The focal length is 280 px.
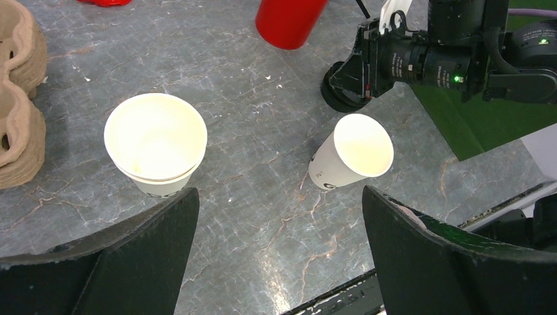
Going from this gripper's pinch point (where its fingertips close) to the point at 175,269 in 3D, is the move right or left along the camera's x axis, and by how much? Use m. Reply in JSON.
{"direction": "left", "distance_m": 0.042}

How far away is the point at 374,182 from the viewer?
0.485 metres

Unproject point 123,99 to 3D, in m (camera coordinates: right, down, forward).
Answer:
(-0.222, -0.082, 0.392)

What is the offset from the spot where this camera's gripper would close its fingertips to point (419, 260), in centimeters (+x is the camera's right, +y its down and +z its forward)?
(4.4, 1.3, -6.2)

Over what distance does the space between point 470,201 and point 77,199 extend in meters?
0.645

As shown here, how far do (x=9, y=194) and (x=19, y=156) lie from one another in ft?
0.288

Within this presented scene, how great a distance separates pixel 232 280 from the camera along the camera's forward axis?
35.4 cm

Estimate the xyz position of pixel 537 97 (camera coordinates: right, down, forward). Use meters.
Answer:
(0.252, -0.060, 0.278)

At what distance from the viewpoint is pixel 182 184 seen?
30.7 cm

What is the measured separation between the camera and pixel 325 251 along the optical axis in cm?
40.9

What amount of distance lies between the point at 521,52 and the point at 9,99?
50.9cm

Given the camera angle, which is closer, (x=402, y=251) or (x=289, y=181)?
(x=402, y=251)

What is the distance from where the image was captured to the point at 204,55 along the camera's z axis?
46.5cm

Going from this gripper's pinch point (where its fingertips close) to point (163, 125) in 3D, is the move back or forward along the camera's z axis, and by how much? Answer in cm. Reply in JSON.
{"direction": "forward", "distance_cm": 15.7}

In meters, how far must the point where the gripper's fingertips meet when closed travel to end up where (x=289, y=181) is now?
0.283

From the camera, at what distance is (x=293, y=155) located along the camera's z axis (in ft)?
1.479

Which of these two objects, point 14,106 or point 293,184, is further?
point 293,184

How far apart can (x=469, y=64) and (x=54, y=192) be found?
0.487 m

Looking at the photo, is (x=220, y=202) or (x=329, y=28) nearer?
(x=220, y=202)

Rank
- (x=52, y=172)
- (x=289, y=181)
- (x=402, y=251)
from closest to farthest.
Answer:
1. (x=402, y=251)
2. (x=52, y=172)
3. (x=289, y=181)

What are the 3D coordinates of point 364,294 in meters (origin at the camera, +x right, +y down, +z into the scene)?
(0.118, 0.195, 0.405)

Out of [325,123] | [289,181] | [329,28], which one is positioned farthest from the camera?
[329,28]

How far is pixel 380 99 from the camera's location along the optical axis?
569 mm

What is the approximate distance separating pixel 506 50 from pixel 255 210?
0.346 metres

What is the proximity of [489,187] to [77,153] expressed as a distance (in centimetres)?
72.3

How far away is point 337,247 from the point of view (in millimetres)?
418

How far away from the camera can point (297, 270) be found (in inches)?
15.17
